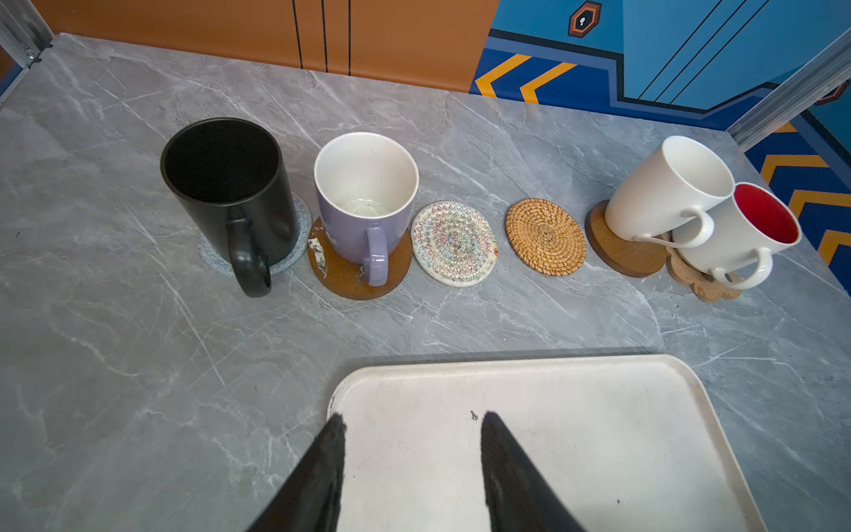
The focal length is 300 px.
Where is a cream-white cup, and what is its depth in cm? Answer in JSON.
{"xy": [663, 193], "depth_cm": 31.8}
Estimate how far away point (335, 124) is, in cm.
40.3
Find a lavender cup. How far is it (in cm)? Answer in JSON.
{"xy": [366, 197], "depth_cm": 32.7}
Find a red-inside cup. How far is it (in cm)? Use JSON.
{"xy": [746, 231], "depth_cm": 33.5}
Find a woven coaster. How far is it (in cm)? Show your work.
Location: (453, 244)
Edge pixels: (449, 201), (459, 287)
Size in the image = sqrt((459 - 449)**2 + (287 - 201)**2) = 87 px
True size ~ 10.6 cm
Depth = focal length * true size / size in the image = 300 * 10.6 / 87 = 36.6 cm
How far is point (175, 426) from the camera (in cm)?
23.0
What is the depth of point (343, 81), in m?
0.447
